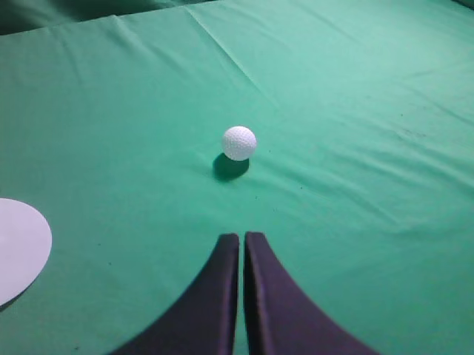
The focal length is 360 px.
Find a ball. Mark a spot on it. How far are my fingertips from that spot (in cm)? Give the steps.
Where the fingertips would meet: pixel (244, 261), depth ≈ 12.0 cm
Ball: pixel (239, 140), depth ≈ 40.2 cm
Ahead = object depth − fingertip depth = 40.2 − 12.0 = 28.2 cm
Right of the fingertips ≈ 0.0 cm
Down from the fingertips ≈ -5.9 cm
Distance = √(ahead² + right² + down²) = √(28.2² + 0.0² + (-5.9)²) = 28.8 cm
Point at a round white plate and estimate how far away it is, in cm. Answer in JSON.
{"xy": [25, 232], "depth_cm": 34.5}
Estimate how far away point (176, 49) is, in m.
0.594
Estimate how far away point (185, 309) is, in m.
0.075
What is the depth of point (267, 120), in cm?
48.3
